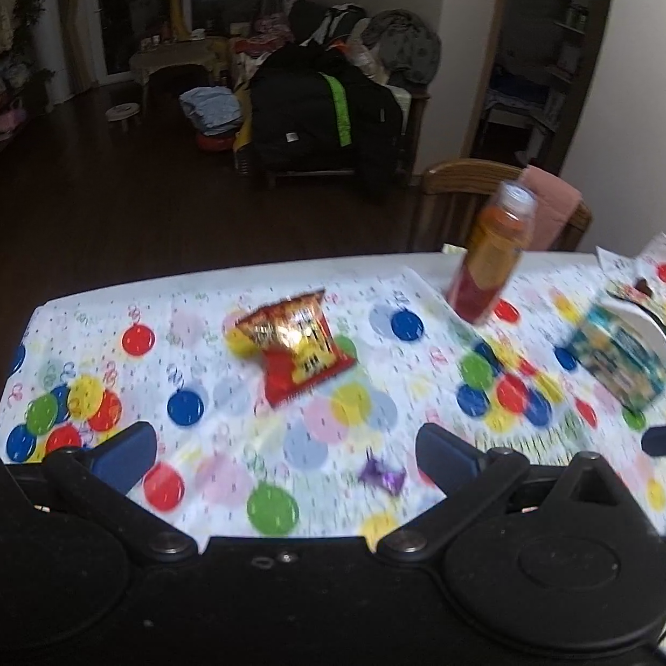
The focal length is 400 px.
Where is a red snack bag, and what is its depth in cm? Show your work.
Location: (297, 354)
Opposite edges: (276, 303), (314, 385)
Size in the image = sqrt((314 - 276)^2 + (385 - 303)^2) = 90 px
Real size: about 9.3 cm
Depth = focal length * real size / size in the image = 400 * 9.3 / 90 = 41.3 cm
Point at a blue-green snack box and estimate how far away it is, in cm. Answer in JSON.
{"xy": [621, 358], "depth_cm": 38.3}
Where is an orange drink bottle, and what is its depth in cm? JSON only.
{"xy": [491, 256], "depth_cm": 40.6}
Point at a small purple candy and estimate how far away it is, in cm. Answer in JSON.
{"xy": [380, 475], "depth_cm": 35.6}
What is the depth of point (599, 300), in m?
0.416
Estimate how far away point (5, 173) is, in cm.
227.2
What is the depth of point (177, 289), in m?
0.507
